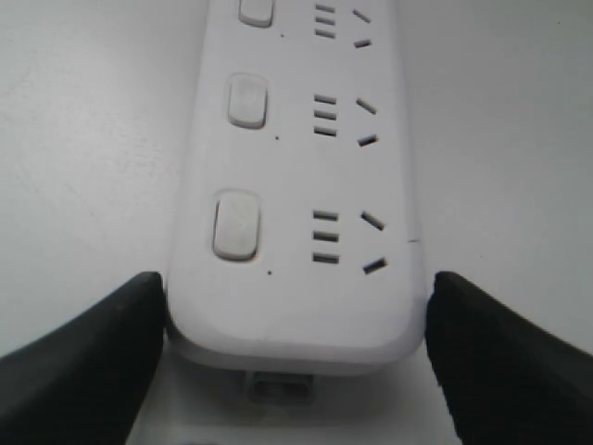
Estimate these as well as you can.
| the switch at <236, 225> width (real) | 0.011 m |
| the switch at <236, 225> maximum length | 0.019 m |
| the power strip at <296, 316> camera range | 0.115 m |
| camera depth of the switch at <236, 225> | 0.123 m |
